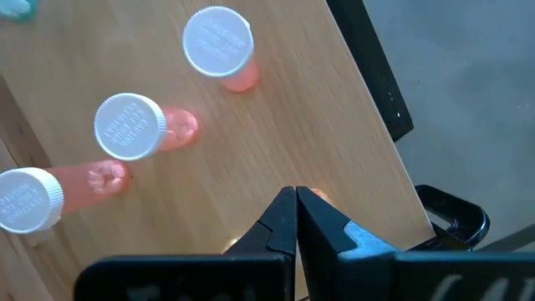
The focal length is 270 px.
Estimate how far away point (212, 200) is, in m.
0.170
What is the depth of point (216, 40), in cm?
10.0
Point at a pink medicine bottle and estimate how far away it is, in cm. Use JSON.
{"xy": [43, 193], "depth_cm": 10.7}
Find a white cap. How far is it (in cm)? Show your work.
Pixel: (218, 43)
Endpoints: (184, 48), (251, 35)
Apparent span = √((251 - 184)² + (48 - 35)²) = 68 px
Physical span ≈ 2.6 cm
Depth = focal length × physical span / apparent span = 270 × 2.6 / 68 = 10.3 cm
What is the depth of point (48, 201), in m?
0.107
